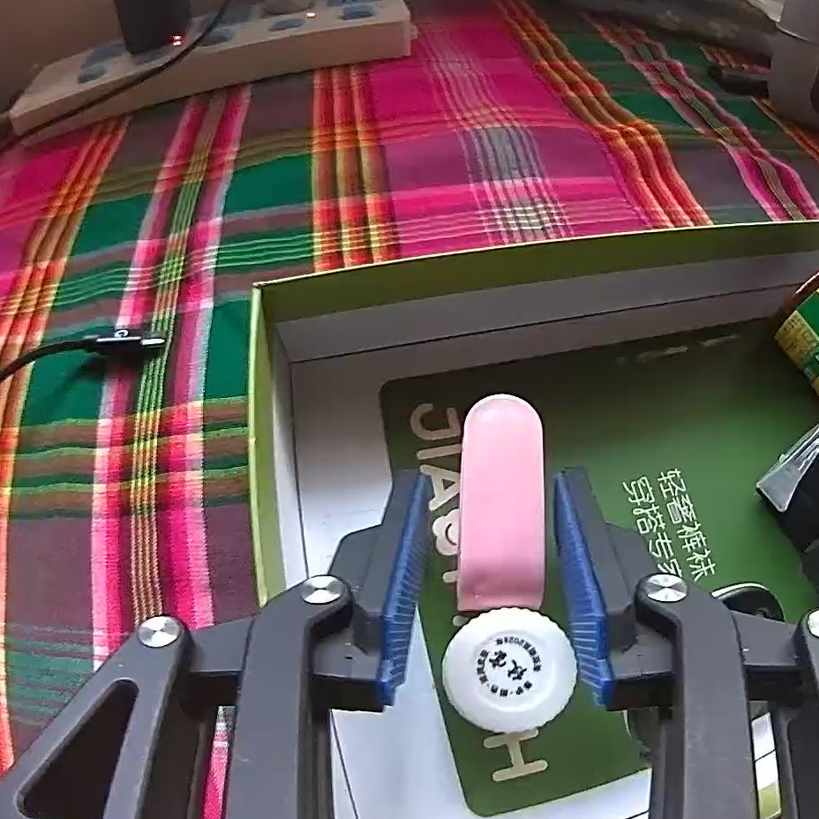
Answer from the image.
Which way would a fan aimed from the pink clip at (504, 455) at the power strip at (352, 26) push the air, right or left as seen by the camera?
Left.
In a depth map coloured red for near and blue for far, would the power strip at (352, 26) be bluer than the pink clip at (504, 455)?
Yes.
Placing cropped thumbnails of the pink clip at (504, 455) and the power strip at (352, 26) side by side in their original left-to-right order, which would be at the right end, the power strip at (352, 26) or the pink clip at (504, 455)?
The pink clip.
